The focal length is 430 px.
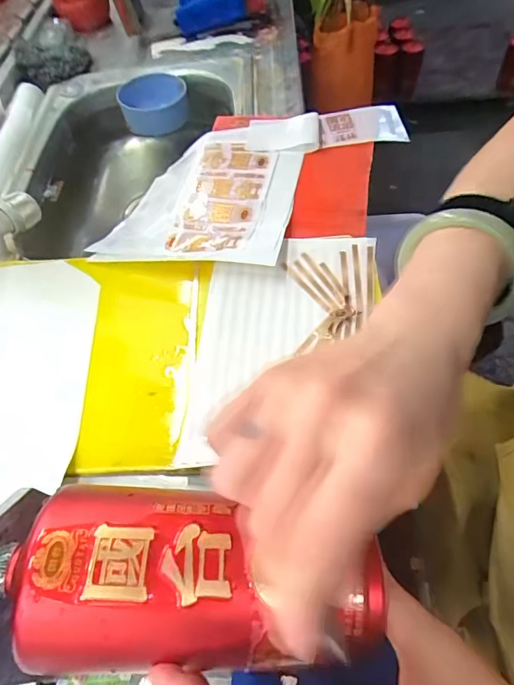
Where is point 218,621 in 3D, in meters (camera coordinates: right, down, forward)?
(-0.017, 0.125, 0.194)

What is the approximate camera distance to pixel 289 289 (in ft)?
1.433

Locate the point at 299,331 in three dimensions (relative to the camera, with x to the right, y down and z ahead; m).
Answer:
(0.044, -0.011, 0.448)

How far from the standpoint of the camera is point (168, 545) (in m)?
0.200

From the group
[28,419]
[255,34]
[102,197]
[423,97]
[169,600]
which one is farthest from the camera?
[423,97]

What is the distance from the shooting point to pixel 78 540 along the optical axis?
19.8 cm

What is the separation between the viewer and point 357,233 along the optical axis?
474mm

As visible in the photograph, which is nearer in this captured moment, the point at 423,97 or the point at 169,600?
the point at 169,600

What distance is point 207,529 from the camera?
208 millimetres

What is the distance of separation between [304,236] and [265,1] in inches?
24.44

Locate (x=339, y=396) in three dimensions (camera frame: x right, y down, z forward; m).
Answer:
(0.031, 0.020, 0.162)

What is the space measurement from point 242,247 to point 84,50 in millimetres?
621

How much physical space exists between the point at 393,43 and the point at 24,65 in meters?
1.650

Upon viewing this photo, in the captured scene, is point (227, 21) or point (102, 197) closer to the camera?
point (102, 197)

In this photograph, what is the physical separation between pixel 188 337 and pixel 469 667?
316mm

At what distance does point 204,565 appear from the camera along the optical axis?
0.649 ft

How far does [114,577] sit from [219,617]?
5.0 cm

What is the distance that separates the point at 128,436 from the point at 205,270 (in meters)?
0.181

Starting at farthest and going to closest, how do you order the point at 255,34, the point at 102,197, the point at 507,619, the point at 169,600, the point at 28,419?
the point at 255,34
the point at 102,197
the point at 28,419
the point at 507,619
the point at 169,600

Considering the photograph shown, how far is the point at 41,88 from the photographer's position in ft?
2.445

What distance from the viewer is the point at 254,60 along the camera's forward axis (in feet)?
2.428

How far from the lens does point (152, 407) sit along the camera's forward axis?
38.5cm

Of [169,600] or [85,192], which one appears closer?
[169,600]
